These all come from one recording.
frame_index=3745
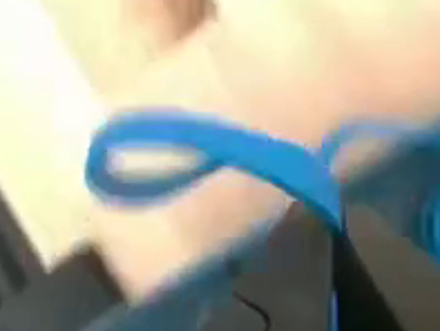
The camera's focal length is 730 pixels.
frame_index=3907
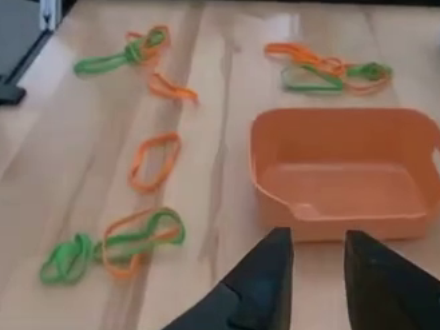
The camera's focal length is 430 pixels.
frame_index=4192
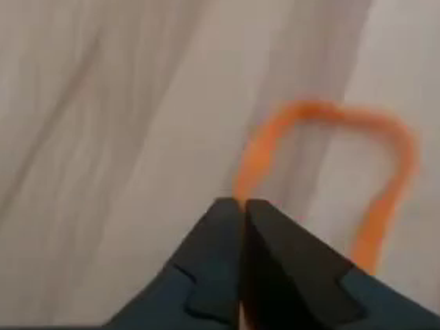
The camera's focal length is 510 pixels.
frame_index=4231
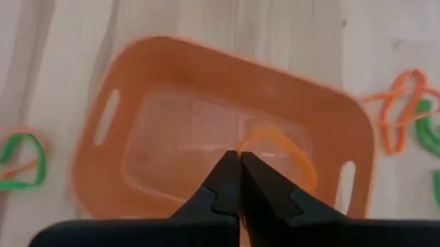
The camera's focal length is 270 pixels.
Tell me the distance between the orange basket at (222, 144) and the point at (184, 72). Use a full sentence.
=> The point at (184, 72) lies at a distance from the orange basket at (222, 144) of about 5.9 centimetres.
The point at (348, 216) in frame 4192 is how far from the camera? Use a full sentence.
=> Judging by eye, the point at (348, 216) in frame 4192 is 13.5 centimetres from the camera.
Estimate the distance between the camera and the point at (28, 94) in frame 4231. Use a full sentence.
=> The point at (28, 94) in frame 4231 appears at a camera distance of 18.5 centimetres.
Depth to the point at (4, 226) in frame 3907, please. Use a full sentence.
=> Along the camera's viewing axis, the point at (4, 226) in frame 3907 is 35.4 centimetres out.
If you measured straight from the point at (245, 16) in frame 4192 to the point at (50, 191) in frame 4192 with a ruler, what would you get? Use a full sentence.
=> The estimated distance from the point at (50, 191) in frame 4192 to the point at (245, 16) in frame 4192 is 7.6 centimetres.
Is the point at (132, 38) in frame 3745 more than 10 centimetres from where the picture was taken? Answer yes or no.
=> yes
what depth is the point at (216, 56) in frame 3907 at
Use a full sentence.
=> The point at (216, 56) in frame 3907 lies at roughly 53.7 centimetres from the camera.
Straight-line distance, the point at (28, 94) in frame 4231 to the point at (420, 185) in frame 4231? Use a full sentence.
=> The direct distance between the point at (28, 94) in frame 4231 and the point at (420, 185) in frame 4231 works out to 30.7 centimetres.
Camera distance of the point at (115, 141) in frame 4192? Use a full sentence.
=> From the lens, the point at (115, 141) in frame 4192 is about 13.5 centimetres away.
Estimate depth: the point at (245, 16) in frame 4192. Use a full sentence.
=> The camera sees the point at (245, 16) in frame 4192 at a depth of 15.1 centimetres.
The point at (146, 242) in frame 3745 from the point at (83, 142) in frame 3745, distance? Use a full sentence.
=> Measured point to point, the point at (146, 242) in frame 3745 and the point at (83, 142) in frame 3745 are 3.6 centimetres apart.
